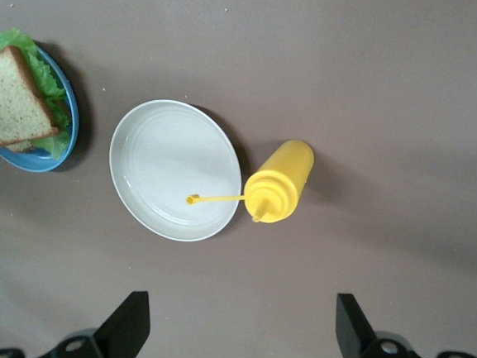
<question>Work out how far the lettuce @ x=55, y=145 is from the camera's viewpoint.</question>
<answer>464 mm.</answer>
<question>Give me the depth of the plate @ x=171, y=154.</question>
<answer>441 mm.</answer>
<question>width of the plate @ x=171, y=154?</question>
<answer>197 mm.</answer>
<question>How far does the camera sit from the yellow squeeze bottle @ x=273, y=190?</question>
<answer>271 mm.</answer>
<question>What is the Euclidean distance between the lettuce @ x=55, y=145 and the yellow squeeze bottle @ x=273, y=190?</question>
<answer>375 mm.</answer>
